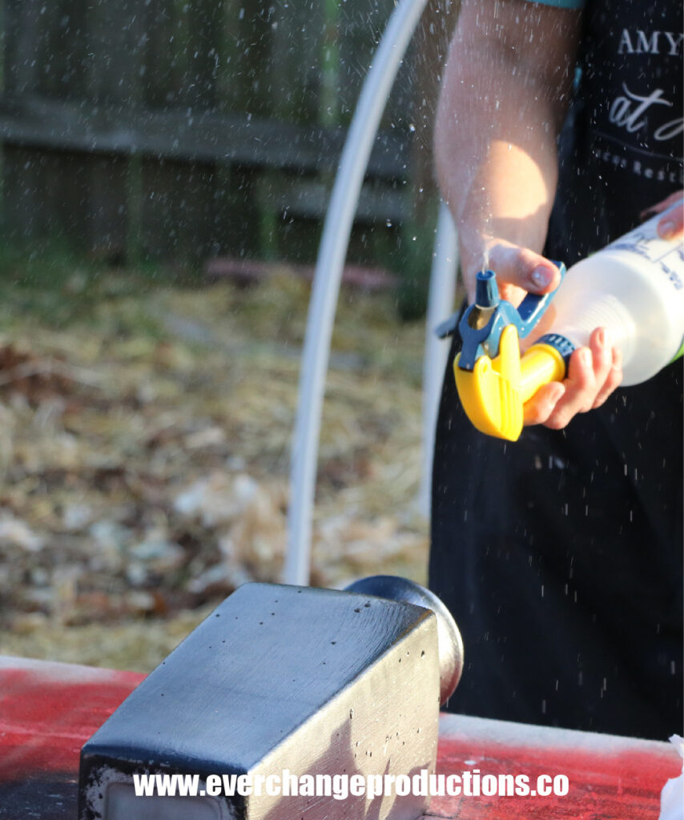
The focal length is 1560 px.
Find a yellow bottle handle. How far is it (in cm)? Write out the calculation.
Position in the image: (506, 383)
Opposite edges: (470, 420), (549, 344)
Apparent size = sqrt((549 - 470)^2 + (420 - 344)^2) = 110 px
Real size: about 9.1 cm
Distance from the camera = focal length * real size / apparent size = 1560 * 9.1 / 110 = 129.1 cm
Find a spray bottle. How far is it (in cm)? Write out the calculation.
Position in the image: (580, 308)
Opposite edges: (456, 384), (683, 269)
Apparent size = sqrt((683 - 456)^2 + (384 - 269)^2) = 254 px
Real size: about 22.9 cm
Distance from the camera = focal length * real size / apparent size = 1560 * 22.9 / 254 = 140.6 cm
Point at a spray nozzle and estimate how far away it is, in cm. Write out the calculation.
Position in the image: (501, 356)
Opposite edges: (492, 271), (498, 437)
Apparent size = sqrt((498 - 492)^2 + (437 - 271)^2) = 166 px
Real size: about 13.8 cm
Distance from the camera = focal length * real size / apparent size = 1560 * 13.8 / 166 = 129.7 cm
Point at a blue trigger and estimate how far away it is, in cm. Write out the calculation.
Position in the image: (497, 318)
Opposite edges: (458, 359), (565, 266)
Apparent size = sqrt((565 - 458)^2 + (359 - 266)^2) = 142 px
Real size: about 11.6 cm
Distance from the camera = focal length * real size / apparent size = 1560 * 11.6 / 142 = 127.4 cm
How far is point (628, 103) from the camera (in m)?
1.64
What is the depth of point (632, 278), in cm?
141.1
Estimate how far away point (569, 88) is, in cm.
170.4
